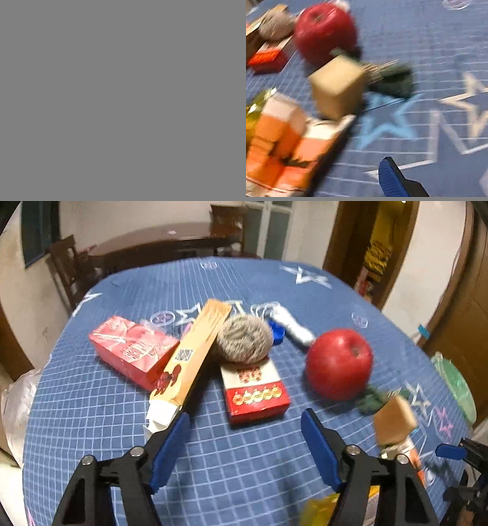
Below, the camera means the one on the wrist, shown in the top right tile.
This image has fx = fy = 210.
Which is nearer to us in this shot, point (476, 147) or point (311, 120)?
Point (476, 147)

Tell me the distance from the camera to point (320, 30). Give it in centimetres. Roughly is fine.
21 centimetres

distance camera the tan block at (340, 88)
Give it in centimetres. Roughly is fine.
16 centimetres

How far is the crushed orange-and-white carton at (287, 151) from where the picture was taken? Give it in centimetres. Roughly is fine.
15 centimetres

I need to know which is nearer the camera, point (410, 37) or point (381, 147).
Point (381, 147)

Give me the range from the camera to point (329, 149). Give it in centimetres. Roughly is fine.
15 centimetres

